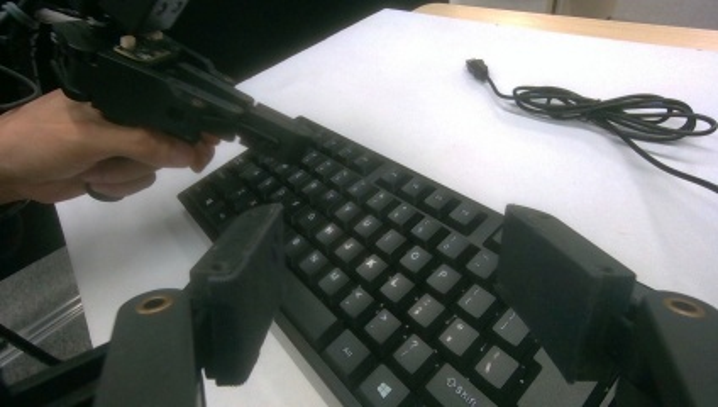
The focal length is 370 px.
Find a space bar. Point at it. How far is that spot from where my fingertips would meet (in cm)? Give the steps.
Where the fingertips would meet: pixel (387, 225), depth ≈ 11.2 cm
Space bar: pixel (307, 312), depth ≈ 18.7 cm
Forward = object depth - fingertip depth = 18.7 - 11.2 = 7.5 cm
Right of the fingertips ≈ -3.5 cm
Down from the fingertips ≈ 4.9 cm
Straight-line distance = sqrt(forward^2 + right^2 + down^2) = sqrt(7.5^2 + (-3.5)^2 + 4.9^2) = 9.6 cm
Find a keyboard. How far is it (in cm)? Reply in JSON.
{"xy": [397, 321], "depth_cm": 17.1}
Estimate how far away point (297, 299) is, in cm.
19.4
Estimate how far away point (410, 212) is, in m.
0.216
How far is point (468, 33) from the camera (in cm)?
44.1
